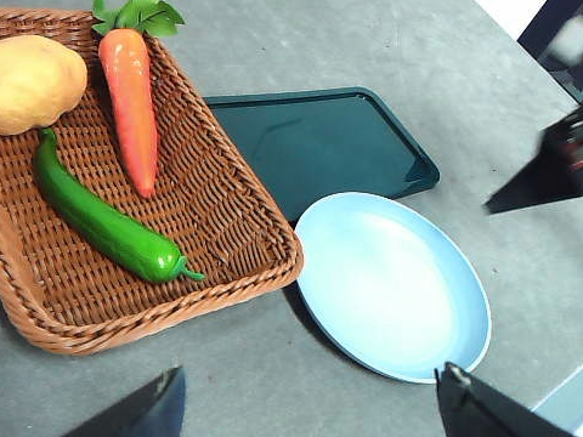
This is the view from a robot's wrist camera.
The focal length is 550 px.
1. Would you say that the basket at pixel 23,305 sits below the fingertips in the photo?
No.
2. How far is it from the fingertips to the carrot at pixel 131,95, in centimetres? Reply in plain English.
The Euclidean distance from the gripper fingertips to the carrot at pixel 131,95 is 37.1 cm.
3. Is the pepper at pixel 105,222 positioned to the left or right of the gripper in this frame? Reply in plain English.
With respect to the fingers, the pepper at pixel 105,222 is located on the left.
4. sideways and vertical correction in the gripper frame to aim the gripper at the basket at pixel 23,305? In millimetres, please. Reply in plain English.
To center the basket at pixel 23,305 on the tool axis, the gripper moves 153 mm left and 47 mm down.
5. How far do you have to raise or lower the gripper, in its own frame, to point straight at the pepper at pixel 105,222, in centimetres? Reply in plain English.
The up/down offset of the pepper at pixel 105,222 from the tool axis, in the gripper's own frame, is 2.7 cm down.
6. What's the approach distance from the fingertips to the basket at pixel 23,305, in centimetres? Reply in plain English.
Counting only the direction the gripper points, the basket at pixel 23,305 is ahead of the jaw tips by 15.3 cm.
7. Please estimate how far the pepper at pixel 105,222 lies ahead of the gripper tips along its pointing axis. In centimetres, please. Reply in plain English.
To be level with the pepper at pixel 105,222, the gripper must still advance 24.4 cm.
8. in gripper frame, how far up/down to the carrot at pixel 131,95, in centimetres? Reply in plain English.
For the arm to point straight at the carrot at pixel 131,95, its up/down shift in the tool frame is 5.0 cm up.
